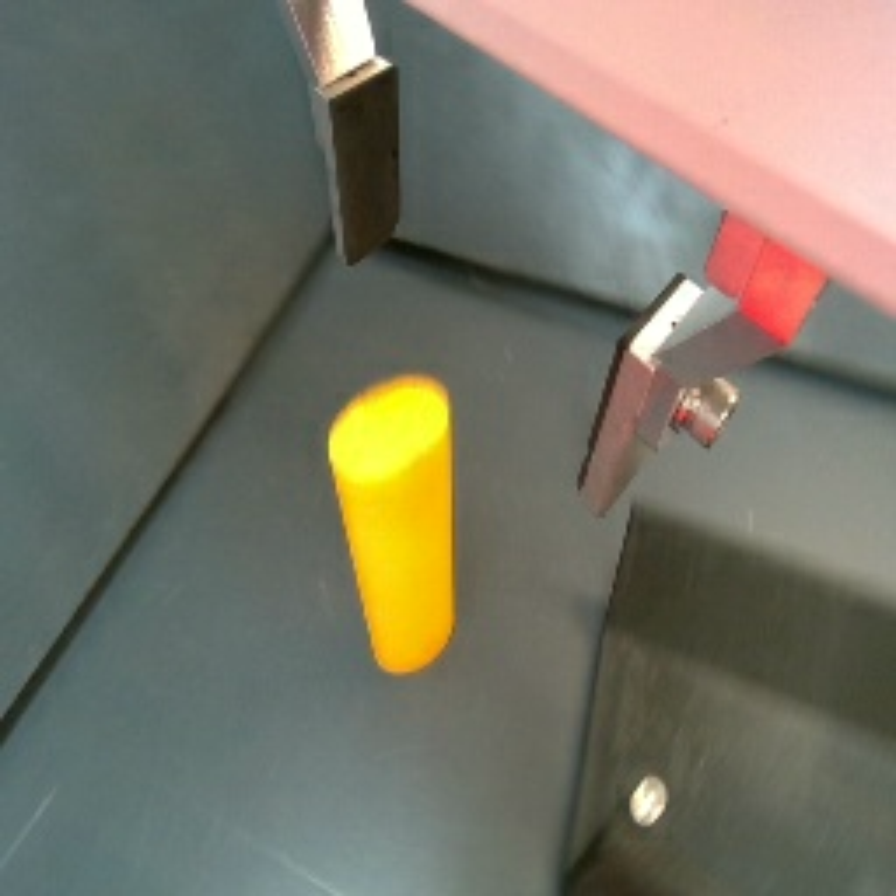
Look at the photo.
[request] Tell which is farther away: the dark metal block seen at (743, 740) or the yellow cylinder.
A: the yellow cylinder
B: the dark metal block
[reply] B
